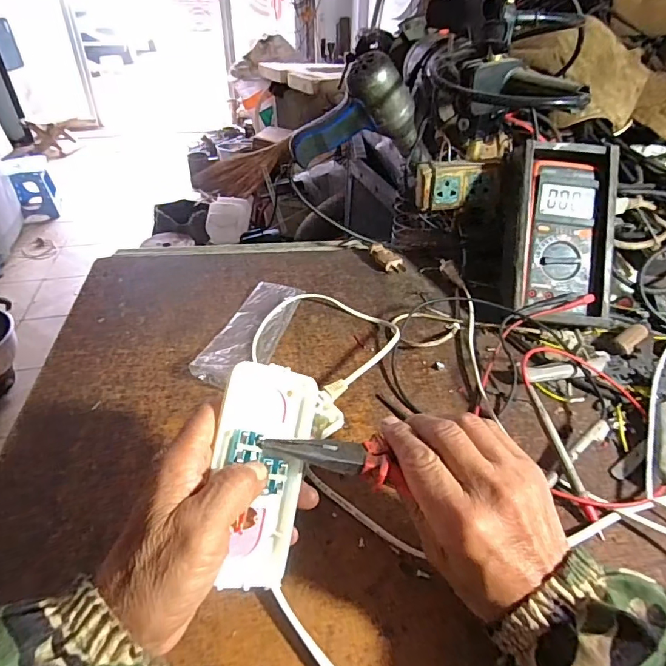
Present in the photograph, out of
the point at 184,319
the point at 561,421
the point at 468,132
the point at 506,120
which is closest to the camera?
the point at 561,421

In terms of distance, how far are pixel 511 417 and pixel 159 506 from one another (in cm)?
33.4

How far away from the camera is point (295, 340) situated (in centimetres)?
51.1

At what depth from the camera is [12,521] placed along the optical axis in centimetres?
34.0

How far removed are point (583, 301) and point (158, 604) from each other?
0.502 metres

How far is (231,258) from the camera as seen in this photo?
25.21 inches

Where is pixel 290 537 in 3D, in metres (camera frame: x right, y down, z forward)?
(-0.026, 0.126, 0.297)

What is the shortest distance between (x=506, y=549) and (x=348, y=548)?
12.7cm

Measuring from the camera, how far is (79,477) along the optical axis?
371 millimetres

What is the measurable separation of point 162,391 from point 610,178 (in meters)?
0.536

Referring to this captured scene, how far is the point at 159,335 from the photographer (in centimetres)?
50.4

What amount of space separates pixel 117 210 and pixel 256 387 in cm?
269.1

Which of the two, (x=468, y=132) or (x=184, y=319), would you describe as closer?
(x=184, y=319)

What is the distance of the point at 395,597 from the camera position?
0.322 metres

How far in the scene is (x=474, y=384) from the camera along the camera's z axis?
1.563ft

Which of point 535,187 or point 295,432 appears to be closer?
point 295,432

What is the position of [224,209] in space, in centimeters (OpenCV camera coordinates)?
(-45.2, -51.8, 190.8)

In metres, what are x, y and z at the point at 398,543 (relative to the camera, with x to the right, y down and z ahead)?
(0.047, 0.151, 0.346)

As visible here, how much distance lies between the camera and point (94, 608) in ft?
0.715

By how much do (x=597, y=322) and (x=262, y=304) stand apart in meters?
0.381

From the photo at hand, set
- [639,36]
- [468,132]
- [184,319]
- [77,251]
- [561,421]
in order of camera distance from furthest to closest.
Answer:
[77,251]
[639,36]
[468,132]
[184,319]
[561,421]

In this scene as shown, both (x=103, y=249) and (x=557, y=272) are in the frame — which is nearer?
(x=557, y=272)

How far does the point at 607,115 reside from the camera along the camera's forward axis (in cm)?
65.7
